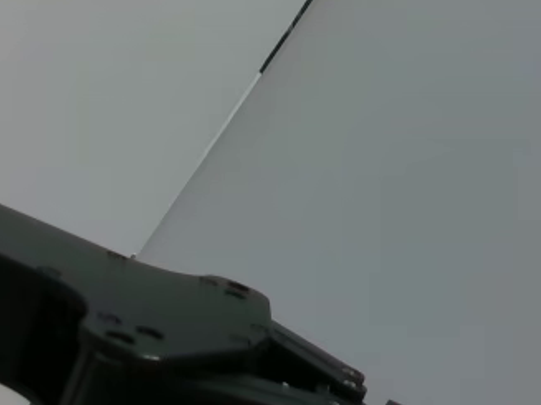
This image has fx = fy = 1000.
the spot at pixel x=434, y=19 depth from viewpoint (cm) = 80.2
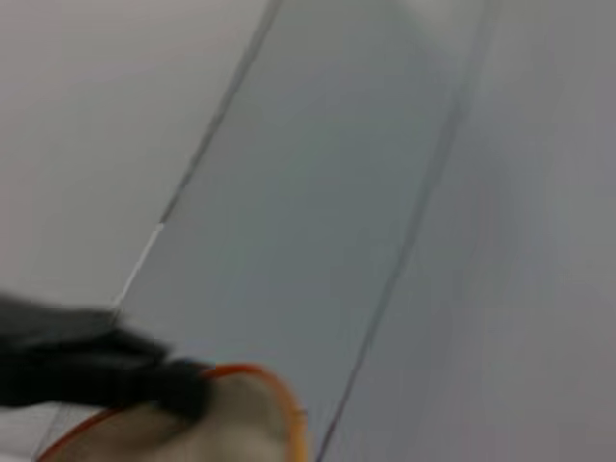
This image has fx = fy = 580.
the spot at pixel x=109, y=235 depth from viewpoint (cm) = 84.2
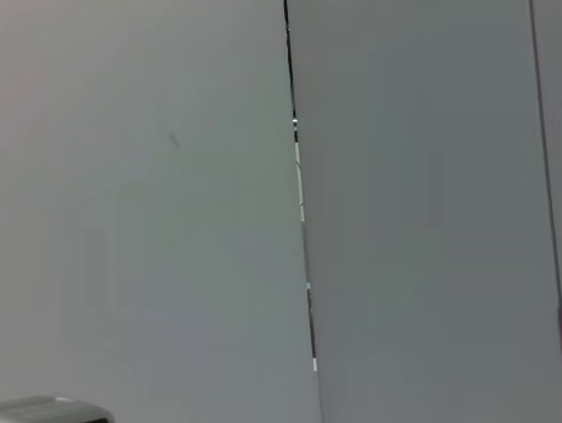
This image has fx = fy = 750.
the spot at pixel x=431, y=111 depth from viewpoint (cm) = 76.4
